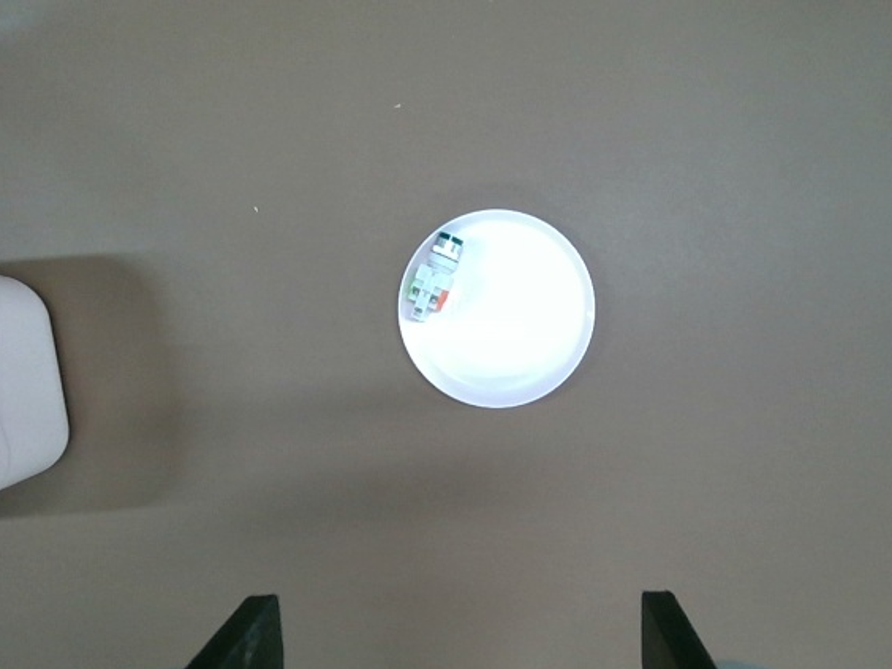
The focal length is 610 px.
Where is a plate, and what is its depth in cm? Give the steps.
Location: (514, 332)
Opposite edges: (426, 239), (566, 379)
Apparent size = sqrt((566 - 426)^2 + (379 - 239)^2) = 198 px
Physical size: about 18.4 cm
Depth = focal length * physical size / apparent size = 610 * 18.4 / 198 = 56.7 cm
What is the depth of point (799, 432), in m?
0.596
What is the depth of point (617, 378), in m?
0.596
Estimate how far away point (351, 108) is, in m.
0.573
